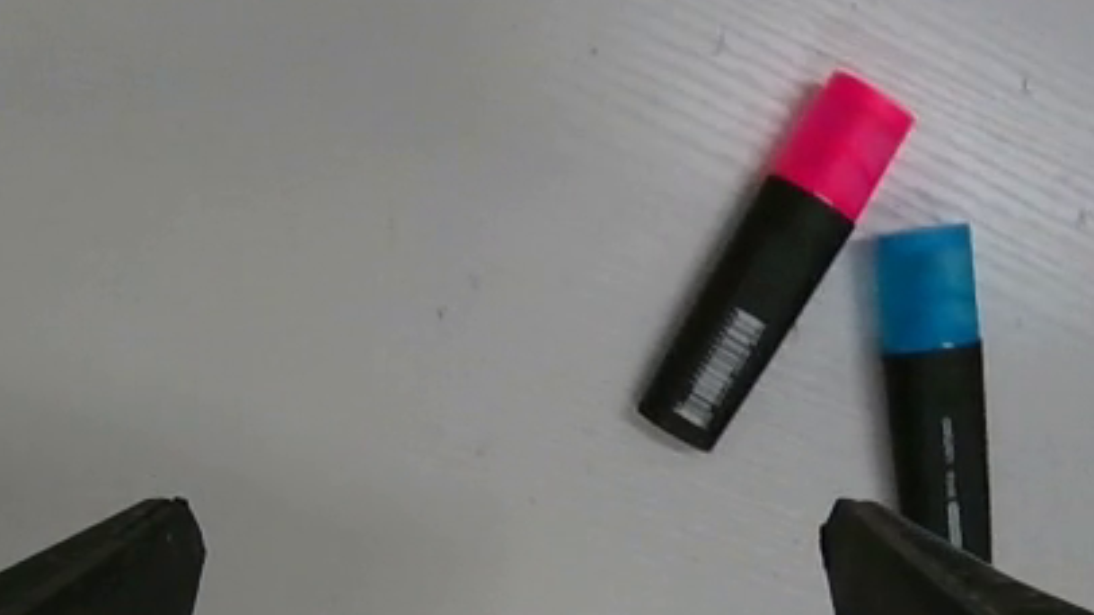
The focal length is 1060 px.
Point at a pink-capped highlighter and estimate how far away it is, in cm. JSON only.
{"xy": [828, 168], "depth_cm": 27.3}
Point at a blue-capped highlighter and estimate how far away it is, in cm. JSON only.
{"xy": [930, 325], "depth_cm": 28.1}
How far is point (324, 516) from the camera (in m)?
0.286
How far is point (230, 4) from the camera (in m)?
0.267
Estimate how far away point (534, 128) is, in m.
0.279
